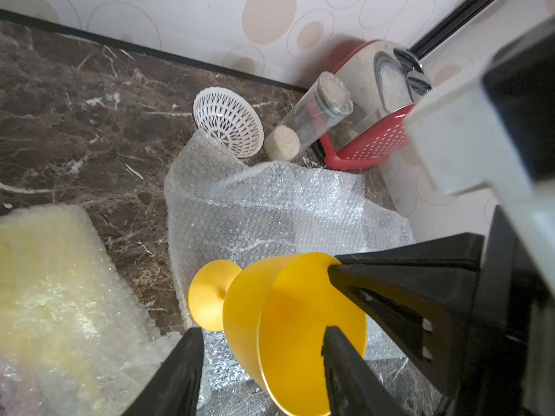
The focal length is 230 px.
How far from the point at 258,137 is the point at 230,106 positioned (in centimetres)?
6.6

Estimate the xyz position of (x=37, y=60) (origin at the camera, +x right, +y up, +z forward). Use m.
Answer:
(-0.291, 0.168, 0.262)

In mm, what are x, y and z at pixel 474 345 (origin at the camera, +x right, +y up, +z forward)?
(74, -48, 93)

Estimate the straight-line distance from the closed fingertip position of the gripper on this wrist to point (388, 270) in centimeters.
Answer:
7.4

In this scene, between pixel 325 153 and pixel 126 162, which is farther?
pixel 325 153

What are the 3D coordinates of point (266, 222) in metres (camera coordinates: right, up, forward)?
(-0.020, -0.023, 0.391)

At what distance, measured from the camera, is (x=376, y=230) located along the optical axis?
56.0 cm

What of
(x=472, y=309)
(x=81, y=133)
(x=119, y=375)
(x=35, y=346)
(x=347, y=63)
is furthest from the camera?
(x=347, y=63)

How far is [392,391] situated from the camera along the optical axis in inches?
17.13

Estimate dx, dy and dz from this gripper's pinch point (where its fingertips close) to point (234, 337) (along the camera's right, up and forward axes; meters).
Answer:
(-0.020, -0.024, 0.046)

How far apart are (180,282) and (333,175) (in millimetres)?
312

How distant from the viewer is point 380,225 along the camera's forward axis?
0.570 m

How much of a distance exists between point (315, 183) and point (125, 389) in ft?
1.192

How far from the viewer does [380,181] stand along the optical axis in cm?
67.3

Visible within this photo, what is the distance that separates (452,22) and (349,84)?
0.349 metres

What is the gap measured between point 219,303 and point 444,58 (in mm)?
752

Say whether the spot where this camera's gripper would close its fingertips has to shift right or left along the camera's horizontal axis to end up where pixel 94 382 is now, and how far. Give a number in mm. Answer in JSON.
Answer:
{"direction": "left", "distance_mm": 119}

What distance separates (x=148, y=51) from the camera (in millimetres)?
375

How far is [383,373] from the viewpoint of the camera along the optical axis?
17.21 inches

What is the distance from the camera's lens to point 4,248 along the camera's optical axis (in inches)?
5.50

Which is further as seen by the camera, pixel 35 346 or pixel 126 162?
pixel 126 162

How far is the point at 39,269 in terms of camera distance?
0.491 feet

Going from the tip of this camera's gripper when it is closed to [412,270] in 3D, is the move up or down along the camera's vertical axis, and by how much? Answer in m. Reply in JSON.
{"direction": "up", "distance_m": 0.022}

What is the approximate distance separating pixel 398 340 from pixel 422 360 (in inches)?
0.58

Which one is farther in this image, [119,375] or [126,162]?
[126,162]

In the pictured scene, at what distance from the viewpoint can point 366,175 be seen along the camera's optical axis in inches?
25.23

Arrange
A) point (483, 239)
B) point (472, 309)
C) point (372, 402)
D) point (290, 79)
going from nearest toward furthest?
point (372, 402), point (472, 309), point (483, 239), point (290, 79)
